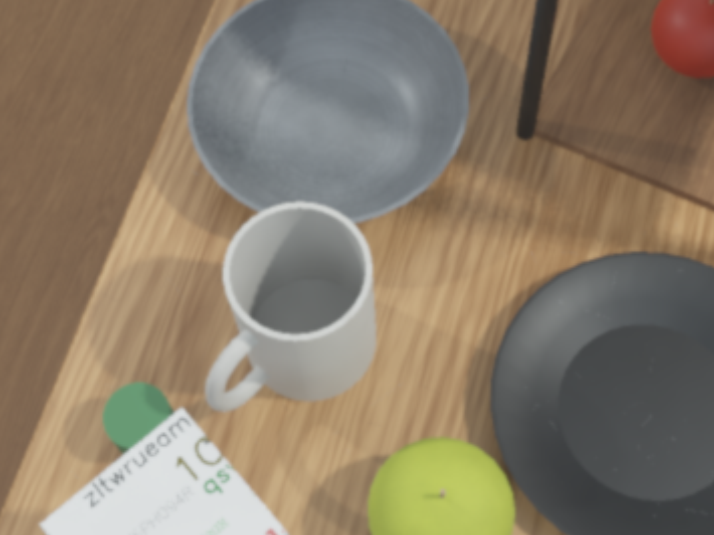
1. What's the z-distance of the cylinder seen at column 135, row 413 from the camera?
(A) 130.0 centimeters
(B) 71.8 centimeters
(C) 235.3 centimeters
B
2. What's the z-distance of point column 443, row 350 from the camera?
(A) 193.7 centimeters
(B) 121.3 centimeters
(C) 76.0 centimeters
C
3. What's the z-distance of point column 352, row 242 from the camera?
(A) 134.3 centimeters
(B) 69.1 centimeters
B
